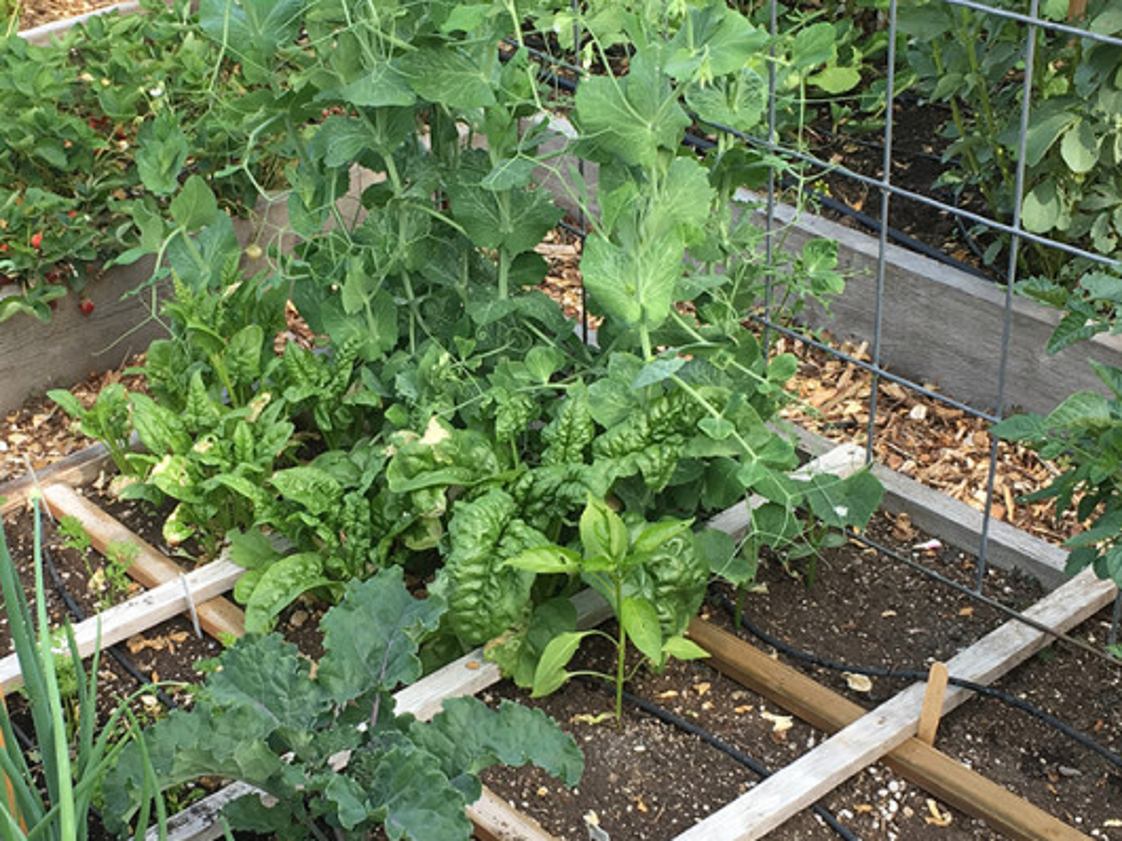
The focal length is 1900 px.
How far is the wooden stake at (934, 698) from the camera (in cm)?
230.9
